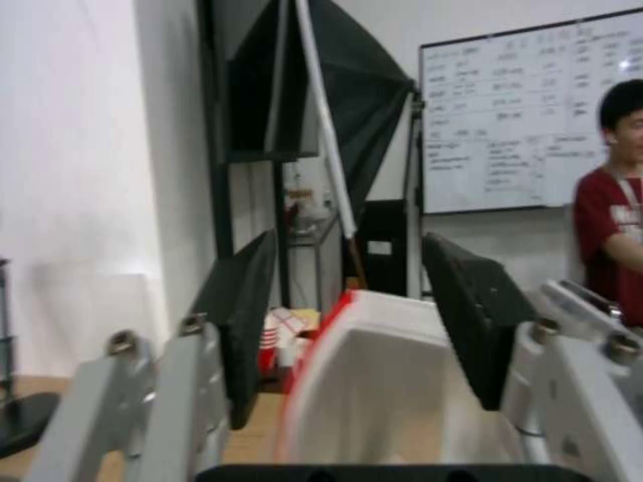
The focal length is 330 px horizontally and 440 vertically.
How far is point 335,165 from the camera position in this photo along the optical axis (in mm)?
1171

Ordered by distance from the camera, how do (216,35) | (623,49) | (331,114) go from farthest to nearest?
(623,49) → (331,114) → (216,35)

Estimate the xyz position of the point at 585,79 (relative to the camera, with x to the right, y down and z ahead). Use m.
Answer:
(1.764, -0.822, 2.146)

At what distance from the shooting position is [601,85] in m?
2.134

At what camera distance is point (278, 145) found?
110.9 cm

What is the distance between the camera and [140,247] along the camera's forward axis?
30.40 inches

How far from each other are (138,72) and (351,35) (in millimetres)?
794

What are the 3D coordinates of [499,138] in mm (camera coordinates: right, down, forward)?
(1259, -553, 2277)

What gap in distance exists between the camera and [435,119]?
2.341 meters

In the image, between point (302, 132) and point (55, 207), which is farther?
point (302, 132)

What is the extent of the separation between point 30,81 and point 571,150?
2823 mm

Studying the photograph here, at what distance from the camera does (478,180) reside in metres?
2.342

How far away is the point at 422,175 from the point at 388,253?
561 millimetres

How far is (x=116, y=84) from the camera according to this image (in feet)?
2.370

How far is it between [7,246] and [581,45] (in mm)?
3008

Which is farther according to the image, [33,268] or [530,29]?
[530,29]

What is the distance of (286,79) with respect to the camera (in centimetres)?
116.6

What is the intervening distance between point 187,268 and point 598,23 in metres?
2.719

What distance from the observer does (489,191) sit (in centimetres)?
234.0

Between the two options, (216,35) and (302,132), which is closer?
(216,35)

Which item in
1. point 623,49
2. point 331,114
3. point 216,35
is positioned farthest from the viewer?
point 623,49

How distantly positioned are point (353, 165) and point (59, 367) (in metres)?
1.004

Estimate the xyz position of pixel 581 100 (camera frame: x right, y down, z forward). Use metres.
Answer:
(1.757, -0.724, 2.166)
